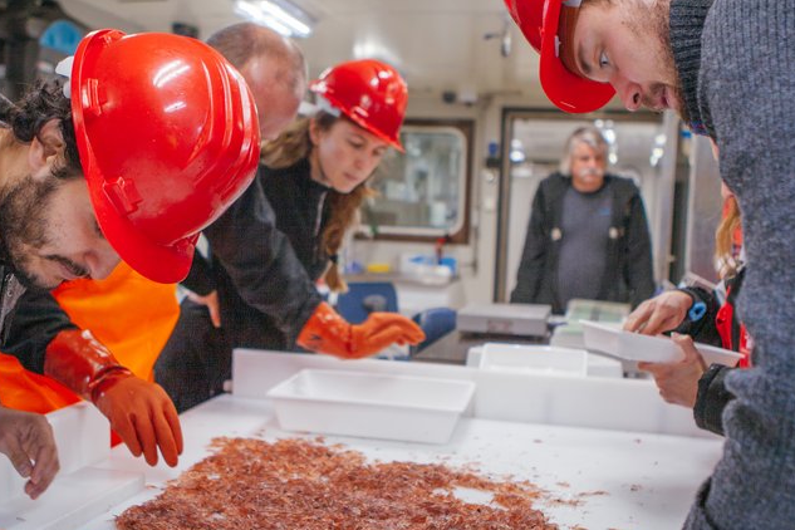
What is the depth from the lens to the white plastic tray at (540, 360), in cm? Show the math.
Edge pixels: (478, 356), (587, 362)
Actual size across the line of sight: about 36.2 cm
Size in the image = sqrt((587 - 478)^2 + (362 - 356)^2) = 109 px
Focal length: about 880 px
Depth = focal length * actual size / size in the image = 880 * 36.2 / 109 = 292.3 cm
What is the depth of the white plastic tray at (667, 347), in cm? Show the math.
Edge pixels: (582, 333), (735, 366)
Actual size across the line of sight: about 30.8 cm
Size in the image = sqrt((735 - 582)^2 + (366 - 333)^2) = 157 px
Depth = focal length * actual size / size in the image = 880 * 30.8 / 157 = 172.6 cm
